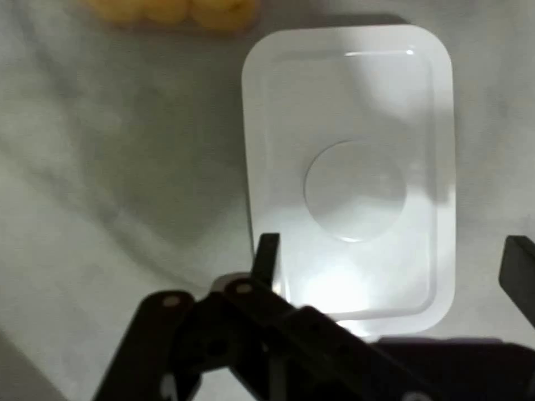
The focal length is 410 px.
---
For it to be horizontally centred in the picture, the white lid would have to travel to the left.
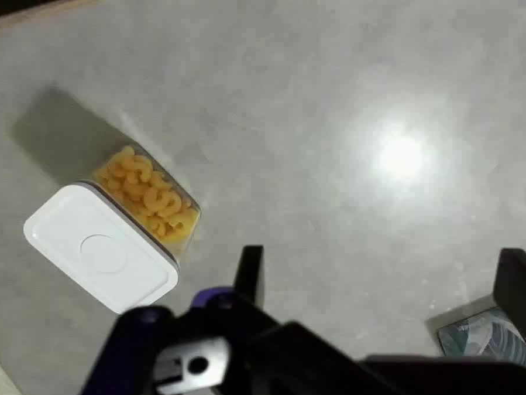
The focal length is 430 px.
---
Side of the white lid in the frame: left.
